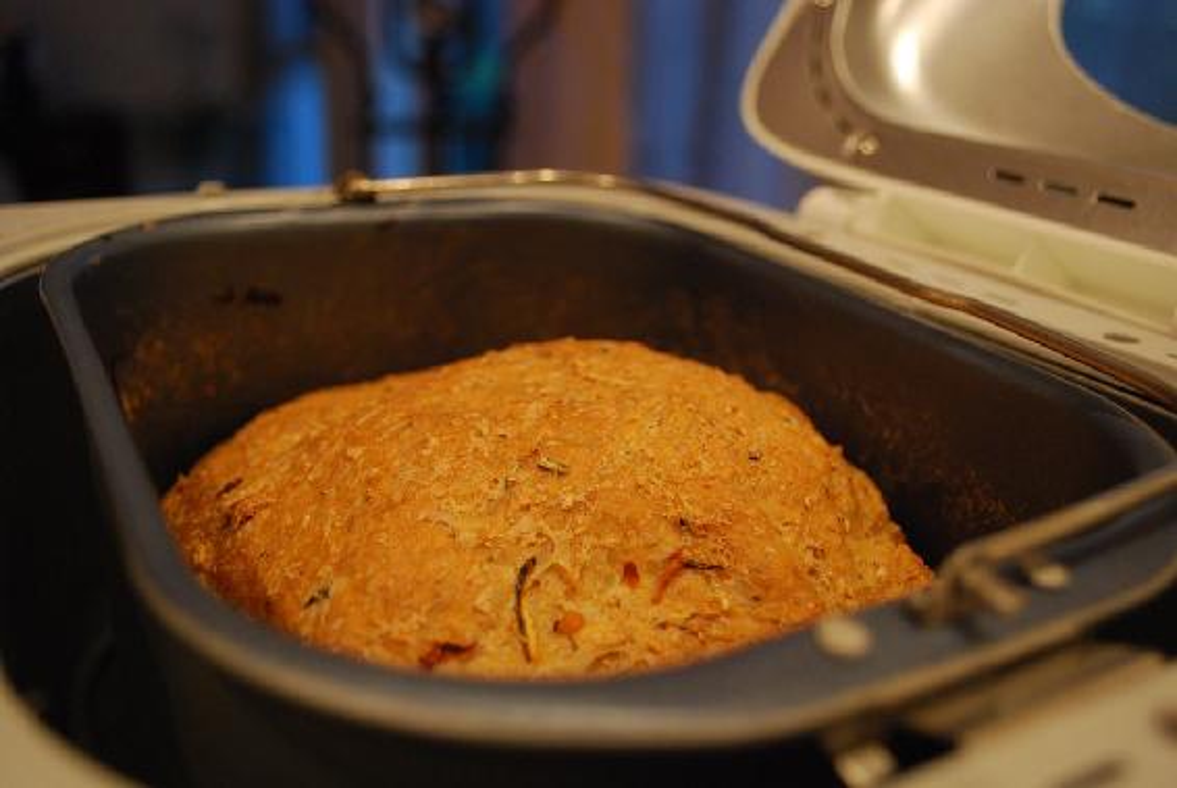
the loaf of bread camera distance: 11 in
